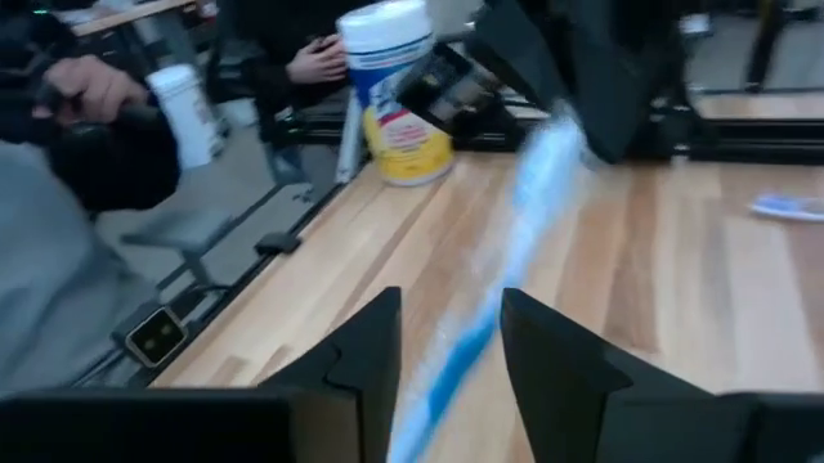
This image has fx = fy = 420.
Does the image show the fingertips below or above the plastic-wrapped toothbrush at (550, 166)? In the image, the fingertips are below the plastic-wrapped toothbrush at (550, 166).
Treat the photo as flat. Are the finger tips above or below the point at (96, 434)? In the photo, the finger tips are above the point at (96, 434).
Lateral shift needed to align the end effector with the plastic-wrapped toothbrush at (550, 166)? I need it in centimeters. Looks like 3.3 centimeters to the right.
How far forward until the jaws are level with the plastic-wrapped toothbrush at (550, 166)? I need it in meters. 0.035 meters or so.
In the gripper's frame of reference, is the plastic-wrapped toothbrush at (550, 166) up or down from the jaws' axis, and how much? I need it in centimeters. It's 2.9 centimeters up in the gripper's frame.
